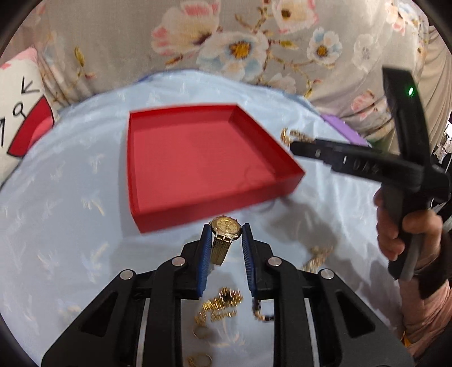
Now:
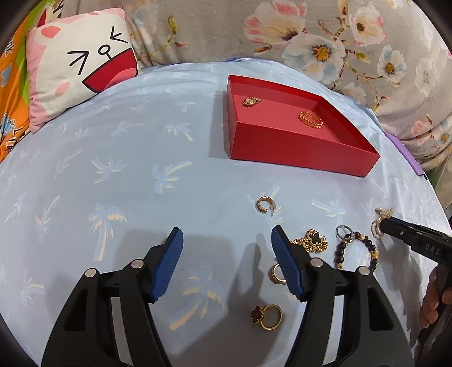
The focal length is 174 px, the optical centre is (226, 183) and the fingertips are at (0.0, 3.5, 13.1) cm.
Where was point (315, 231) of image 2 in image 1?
[226, 289]
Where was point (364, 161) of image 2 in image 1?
[288, 183]
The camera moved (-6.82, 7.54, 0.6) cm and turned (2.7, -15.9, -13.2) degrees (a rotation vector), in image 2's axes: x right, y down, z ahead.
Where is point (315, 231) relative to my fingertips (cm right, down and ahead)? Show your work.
Same point in image 1: (226, 289)
Lens distortion: too large to triangulate
Depth by eye ≈ 14.7 cm
Right of the camera ≈ 8.6 cm
Down from the camera ≈ 4.6 cm
From the fingertips = (right, down, depth) - fingertips = (8.6, 4.6, 14.7) - (0.0, 3.5, 13.1) = (8.6, 1.1, 1.6) cm
Is that point where the fingertips would close? no
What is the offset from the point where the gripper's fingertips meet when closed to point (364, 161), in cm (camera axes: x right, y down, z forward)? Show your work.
Same point in image 1: (288, 183)
Lens distortion: too large to triangulate
Depth by eye ≈ 20.3 cm
Right of the camera ≈ 21.3 cm
Down from the camera ≈ -3.3 cm
From the fingertips = (right, down, depth) - fingertips = (21.3, -3.3, 20.3) - (0.0, 3.5, 13.1) = (21.3, -6.8, 7.2) cm
Is that point where the fingertips would close? no
